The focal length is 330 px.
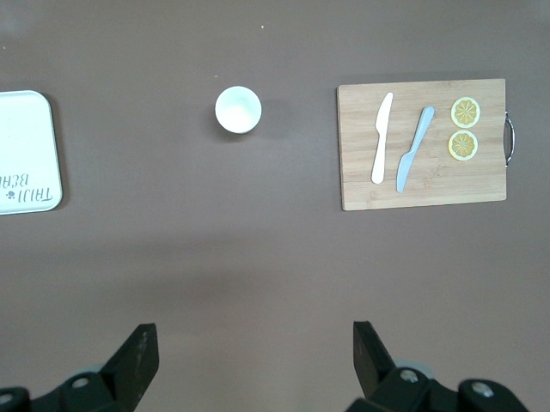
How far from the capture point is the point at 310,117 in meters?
0.640

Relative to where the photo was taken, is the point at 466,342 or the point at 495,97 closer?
the point at 495,97

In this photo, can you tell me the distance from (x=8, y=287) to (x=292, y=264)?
54.8 centimetres

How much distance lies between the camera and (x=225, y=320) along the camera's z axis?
65.7cm

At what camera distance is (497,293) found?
681 mm

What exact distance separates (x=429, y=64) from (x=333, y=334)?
56.6cm

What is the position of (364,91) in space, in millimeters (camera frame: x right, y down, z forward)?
(166, -220, 626)

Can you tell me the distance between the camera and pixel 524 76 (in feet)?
2.145

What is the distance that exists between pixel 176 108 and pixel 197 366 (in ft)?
1.662

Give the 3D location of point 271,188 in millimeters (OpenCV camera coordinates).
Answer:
(-10, -37, 645)

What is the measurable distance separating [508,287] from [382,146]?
399 millimetres

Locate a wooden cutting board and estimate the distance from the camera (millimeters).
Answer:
[430, 185], 648 millimeters

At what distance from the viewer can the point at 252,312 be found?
0.659m

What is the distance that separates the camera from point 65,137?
0.619m

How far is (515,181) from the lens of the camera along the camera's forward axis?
0.667 metres

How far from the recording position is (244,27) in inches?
24.49
